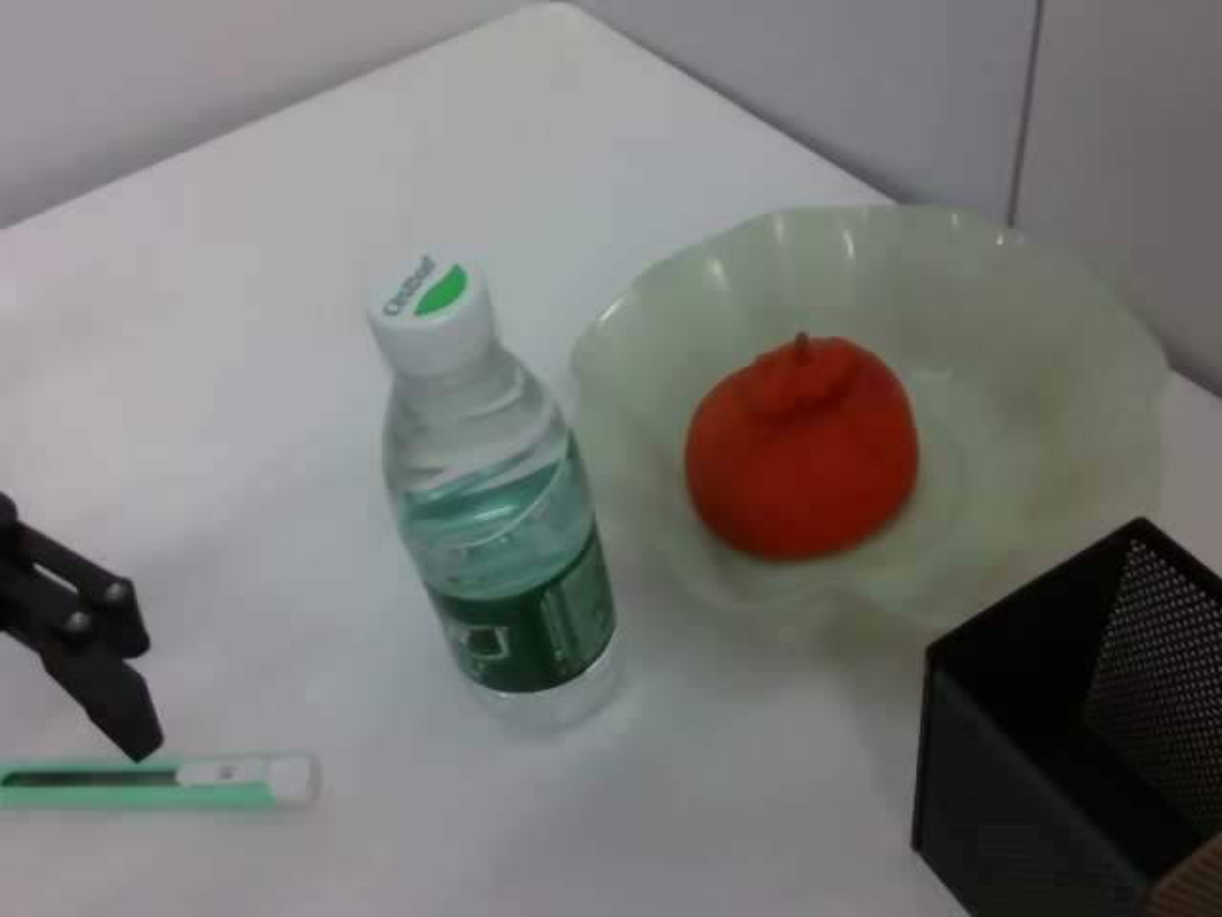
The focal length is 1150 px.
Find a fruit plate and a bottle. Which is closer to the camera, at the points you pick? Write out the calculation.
Fruit plate: pixel (1072, 325), depth: about 45.1 cm
Bottle: pixel (501, 556), depth: about 34.1 cm
Depths: 34.1 < 45.1
Closer: bottle
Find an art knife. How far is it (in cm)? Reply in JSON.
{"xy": [153, 778], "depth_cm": 40.3}
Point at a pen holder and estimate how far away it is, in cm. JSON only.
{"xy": [1072, 763], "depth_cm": 37.0}
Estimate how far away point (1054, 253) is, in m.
0.462
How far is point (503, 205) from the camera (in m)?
0.645
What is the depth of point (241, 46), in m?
0.733
